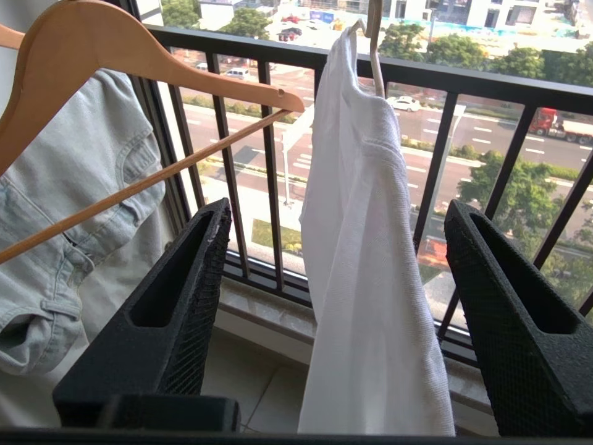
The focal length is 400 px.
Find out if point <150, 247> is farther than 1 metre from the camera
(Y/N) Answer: N
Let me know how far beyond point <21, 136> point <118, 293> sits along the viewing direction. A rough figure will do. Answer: approximately 0.37 metres
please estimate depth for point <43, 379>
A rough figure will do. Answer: approximately 0.50 metres
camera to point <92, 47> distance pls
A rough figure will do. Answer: approximately 0.26 metres
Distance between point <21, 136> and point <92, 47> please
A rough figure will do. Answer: approximately 0.07 metres
